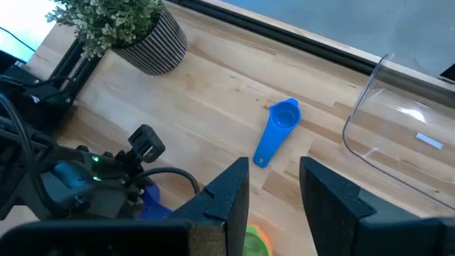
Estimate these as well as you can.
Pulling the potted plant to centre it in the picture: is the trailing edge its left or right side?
Left
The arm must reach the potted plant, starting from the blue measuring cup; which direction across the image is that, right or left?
Left
